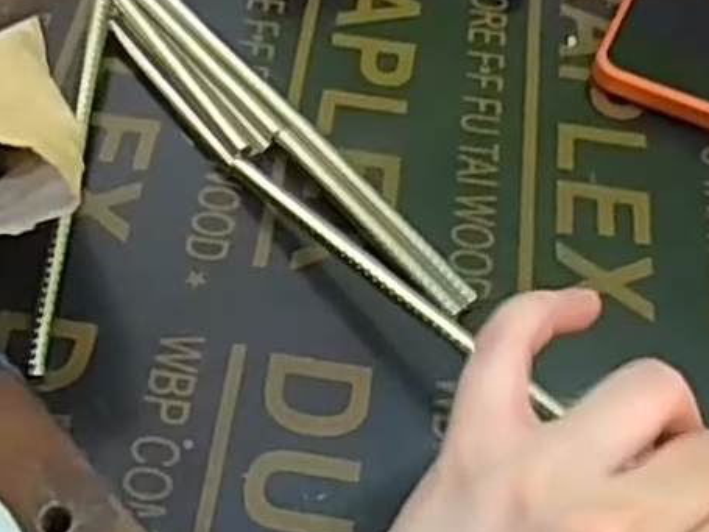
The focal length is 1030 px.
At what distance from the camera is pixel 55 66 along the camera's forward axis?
1.388 feet

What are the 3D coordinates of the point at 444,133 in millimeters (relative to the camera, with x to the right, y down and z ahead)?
(36, -54, 424)

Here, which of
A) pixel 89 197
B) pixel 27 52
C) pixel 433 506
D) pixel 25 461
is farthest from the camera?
pixel 89 197

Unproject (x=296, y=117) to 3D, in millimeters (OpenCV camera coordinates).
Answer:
(-23, -59, 406)

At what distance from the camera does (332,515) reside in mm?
337

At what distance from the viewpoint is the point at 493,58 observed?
0.446 meters

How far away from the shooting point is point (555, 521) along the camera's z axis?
0.237 m

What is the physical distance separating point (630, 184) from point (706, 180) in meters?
0.032

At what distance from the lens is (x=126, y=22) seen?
424mm

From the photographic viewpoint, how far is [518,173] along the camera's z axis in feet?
1.359

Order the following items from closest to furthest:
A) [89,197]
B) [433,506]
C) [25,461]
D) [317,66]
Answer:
[433,506]
[25,461]
[89,197]
[317,66]

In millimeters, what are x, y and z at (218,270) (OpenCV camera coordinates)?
(-51, 2, 381)

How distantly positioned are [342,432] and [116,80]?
18.1cm

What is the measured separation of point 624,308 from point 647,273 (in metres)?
0.019

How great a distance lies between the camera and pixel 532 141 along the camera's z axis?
0.425m

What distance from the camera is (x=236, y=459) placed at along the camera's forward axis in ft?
1.128

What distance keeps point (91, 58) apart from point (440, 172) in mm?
148

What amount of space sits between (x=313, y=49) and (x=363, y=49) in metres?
0.021

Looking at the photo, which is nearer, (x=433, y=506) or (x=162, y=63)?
(x=433, y=506)

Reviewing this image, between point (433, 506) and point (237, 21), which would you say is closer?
point (433, 506)

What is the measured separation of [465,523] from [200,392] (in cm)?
13.2

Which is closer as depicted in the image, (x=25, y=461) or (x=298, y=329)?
(x=25, y=461)

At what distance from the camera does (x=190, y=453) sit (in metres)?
0.343
